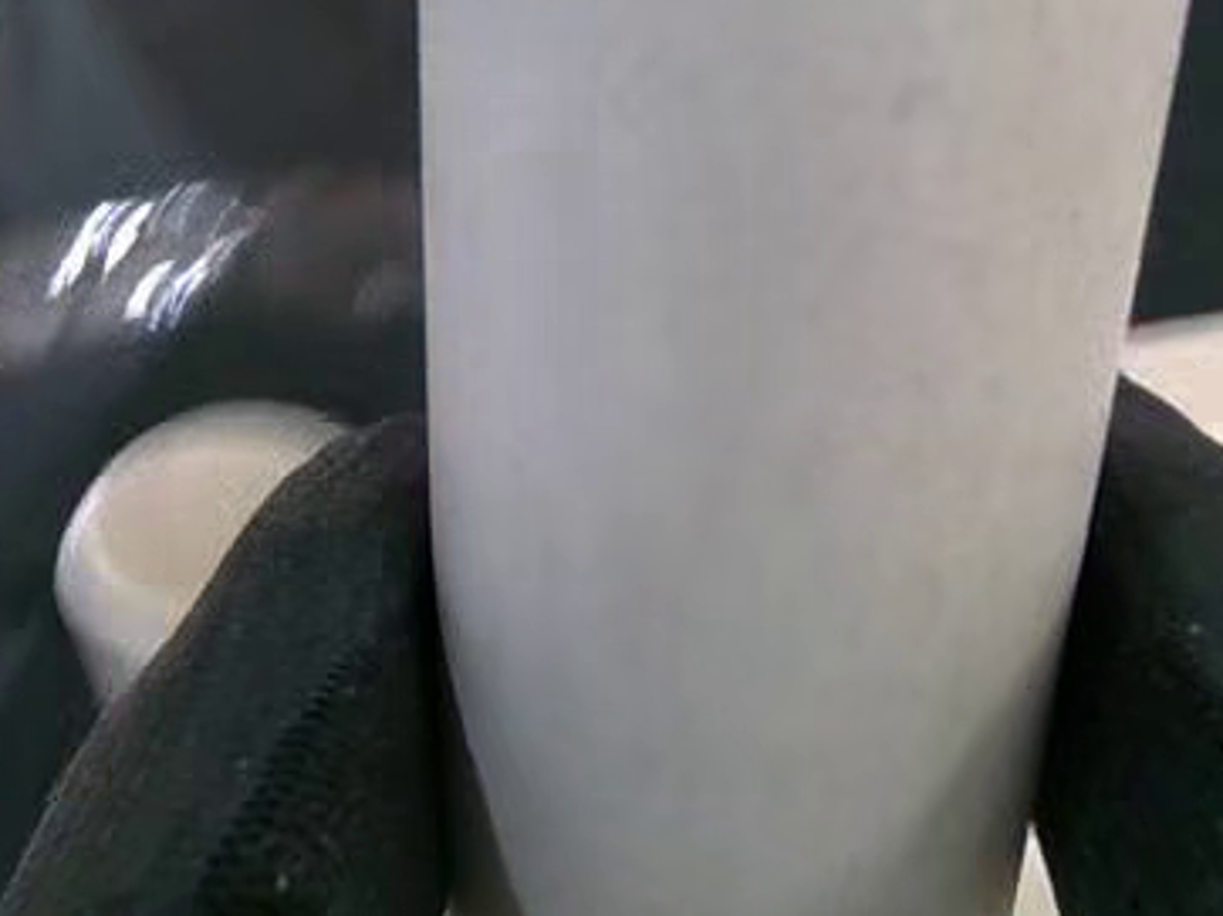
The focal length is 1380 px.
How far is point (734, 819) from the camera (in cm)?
6.7
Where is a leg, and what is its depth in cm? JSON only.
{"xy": [785, 180], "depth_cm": 5.6}
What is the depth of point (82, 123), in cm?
43.1
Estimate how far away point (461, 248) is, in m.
0.066
